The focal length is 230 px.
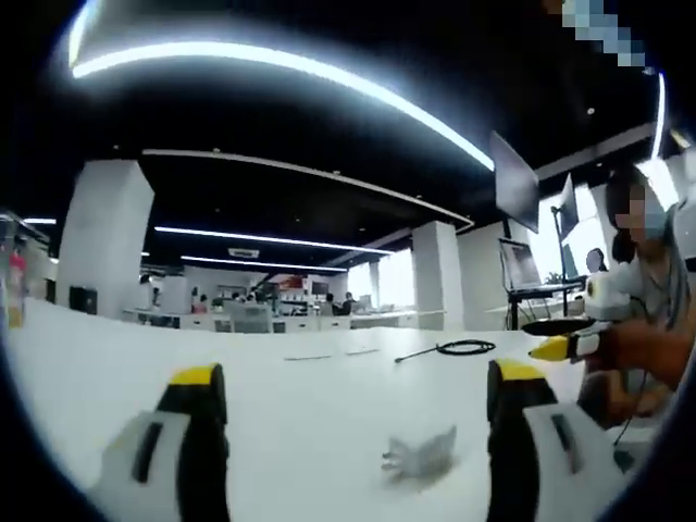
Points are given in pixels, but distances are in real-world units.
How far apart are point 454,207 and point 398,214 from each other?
1182mm

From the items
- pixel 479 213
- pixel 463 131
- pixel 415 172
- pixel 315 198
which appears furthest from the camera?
pixel 479 213

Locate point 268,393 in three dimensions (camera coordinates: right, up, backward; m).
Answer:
(-0.134, -0.212, -0.303)

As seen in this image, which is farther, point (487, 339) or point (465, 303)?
point (465, 303)

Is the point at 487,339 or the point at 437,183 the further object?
the point at 437,183

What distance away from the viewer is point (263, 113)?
2002mm

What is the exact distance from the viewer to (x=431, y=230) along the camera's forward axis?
4.750m

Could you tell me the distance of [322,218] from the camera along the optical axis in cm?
456.5

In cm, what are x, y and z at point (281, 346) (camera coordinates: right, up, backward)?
(-25.4, -31.0, -75.3)

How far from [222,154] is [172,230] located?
3.092 metres

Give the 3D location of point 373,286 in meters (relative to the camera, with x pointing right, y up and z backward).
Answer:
(0.628, -0.781, -6.637)

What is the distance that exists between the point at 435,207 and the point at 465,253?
6.215ft

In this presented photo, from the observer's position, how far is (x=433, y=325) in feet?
13.680

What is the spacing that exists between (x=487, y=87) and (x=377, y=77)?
4.000 feet

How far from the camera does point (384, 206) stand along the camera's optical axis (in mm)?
4247

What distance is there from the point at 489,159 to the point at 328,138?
2078 mm

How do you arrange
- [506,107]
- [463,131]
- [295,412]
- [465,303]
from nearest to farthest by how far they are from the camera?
[295,412], [506,107], [463,131], [465,303]

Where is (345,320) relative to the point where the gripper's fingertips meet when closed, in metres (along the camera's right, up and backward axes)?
(-0.080, -0.700, -2.654)

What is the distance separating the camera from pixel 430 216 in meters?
4.725

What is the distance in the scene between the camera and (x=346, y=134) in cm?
249.9

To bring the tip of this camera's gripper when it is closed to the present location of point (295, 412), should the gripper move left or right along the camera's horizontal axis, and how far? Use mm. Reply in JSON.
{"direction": "left", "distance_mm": 71}

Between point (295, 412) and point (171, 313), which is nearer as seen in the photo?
point (295, 412)

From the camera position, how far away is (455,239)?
4.839m

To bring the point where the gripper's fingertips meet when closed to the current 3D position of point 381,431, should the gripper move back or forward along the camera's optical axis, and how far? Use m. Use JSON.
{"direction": "forward", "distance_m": 0.070}

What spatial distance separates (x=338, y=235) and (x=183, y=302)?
13.045ft

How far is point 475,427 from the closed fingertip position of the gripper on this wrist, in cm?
18.3

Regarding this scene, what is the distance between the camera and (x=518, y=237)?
3.976 meters
